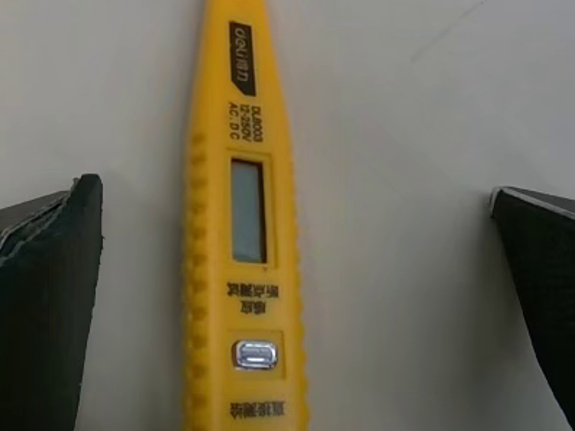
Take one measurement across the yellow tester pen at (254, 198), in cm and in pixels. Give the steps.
True span ~ 1.7 cm
Edges: (186, 198), (293, 198)
Span in pixels = 293 - 186 = 107 px
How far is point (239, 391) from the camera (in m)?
0.078
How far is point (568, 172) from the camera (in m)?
0.106
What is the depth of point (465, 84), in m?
0.113
